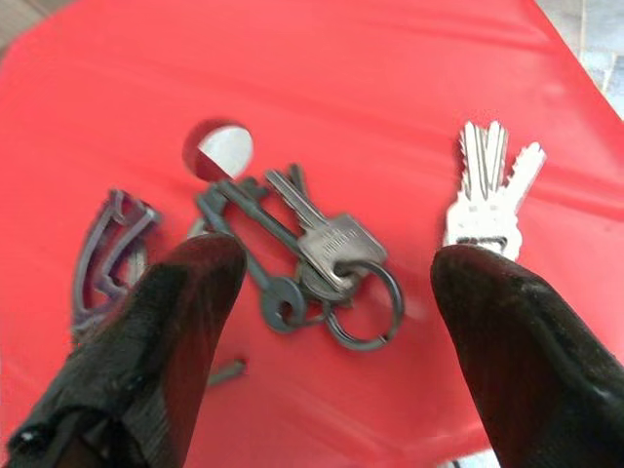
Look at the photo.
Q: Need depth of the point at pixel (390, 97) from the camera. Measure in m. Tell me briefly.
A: I'd estimate 0.142 m.
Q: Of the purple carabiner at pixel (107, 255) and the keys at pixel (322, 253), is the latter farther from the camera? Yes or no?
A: No
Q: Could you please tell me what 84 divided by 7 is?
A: 12
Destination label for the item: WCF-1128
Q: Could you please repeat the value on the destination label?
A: WCF-1128
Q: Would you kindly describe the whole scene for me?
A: Several keys lie on a bright red surface that has a round hole in it, some of them gathered on a dark metal ring. A purple object with a curved frame is on the left, partly hidden. Two dark gripper fingers reach in from the lower part of the view.
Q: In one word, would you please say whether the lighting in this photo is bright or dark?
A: Bright
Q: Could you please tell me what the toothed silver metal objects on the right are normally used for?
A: Opening locks
